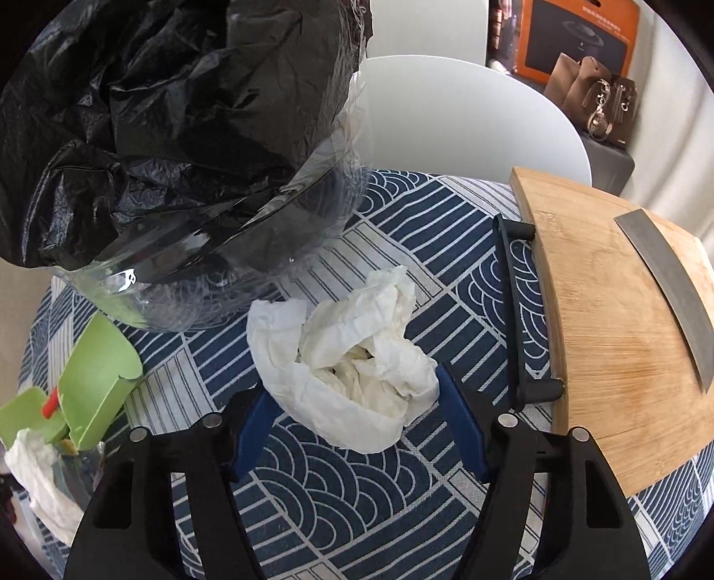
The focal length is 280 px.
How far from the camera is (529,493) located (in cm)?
4.3

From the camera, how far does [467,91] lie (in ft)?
0.792

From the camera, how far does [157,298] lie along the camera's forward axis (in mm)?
103

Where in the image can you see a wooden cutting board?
[603,357]

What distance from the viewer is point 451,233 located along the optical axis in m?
0.175

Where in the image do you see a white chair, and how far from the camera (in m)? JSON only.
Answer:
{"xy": [469, 116], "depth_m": 0.258}

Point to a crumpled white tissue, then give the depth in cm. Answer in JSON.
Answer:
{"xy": [348, 357], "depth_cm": 11.1}

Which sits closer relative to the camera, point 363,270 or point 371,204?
point 363,270

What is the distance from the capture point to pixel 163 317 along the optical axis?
11.8 cm

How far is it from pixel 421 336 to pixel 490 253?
75 mm

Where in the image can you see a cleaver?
(670, 290)

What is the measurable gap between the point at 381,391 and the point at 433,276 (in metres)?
0.080

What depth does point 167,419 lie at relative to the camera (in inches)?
5.03

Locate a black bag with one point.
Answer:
(179, 134)

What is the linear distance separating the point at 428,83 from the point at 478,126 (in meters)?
0.082

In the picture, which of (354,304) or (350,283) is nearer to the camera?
(354,304)

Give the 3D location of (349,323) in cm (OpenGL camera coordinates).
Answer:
(-0.3, -1.1, -10.8)

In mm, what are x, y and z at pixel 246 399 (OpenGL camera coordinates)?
(-39, -36, -86)

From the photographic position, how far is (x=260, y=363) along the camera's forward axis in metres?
0.096

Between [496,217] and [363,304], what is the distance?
120 millimetres

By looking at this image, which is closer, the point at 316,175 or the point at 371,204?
the point at 316,175

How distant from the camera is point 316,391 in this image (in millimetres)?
94
